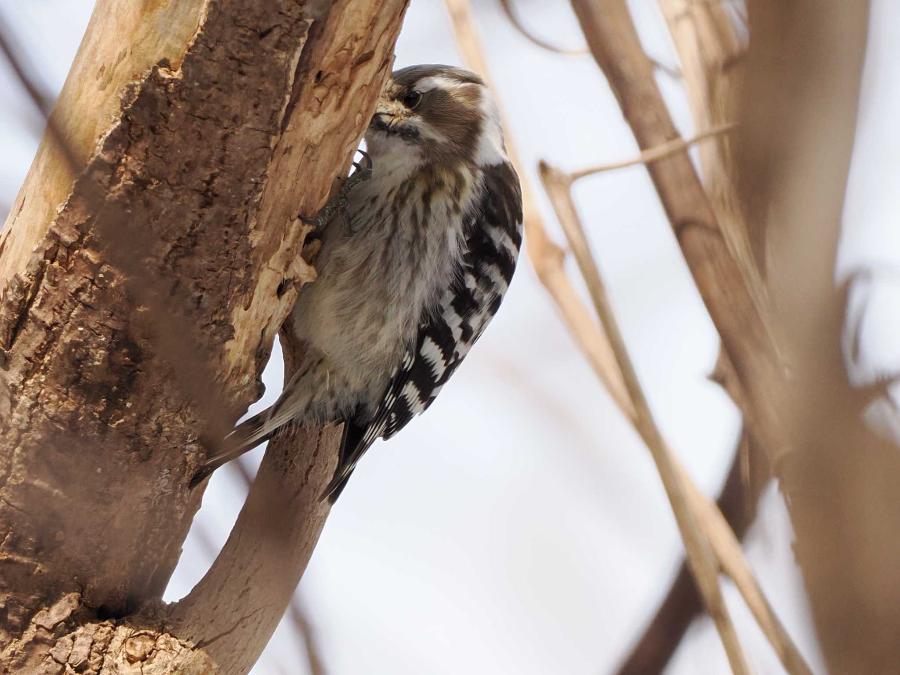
From where the picture was taken, the bird perched on tree is about 27.8 cm away.
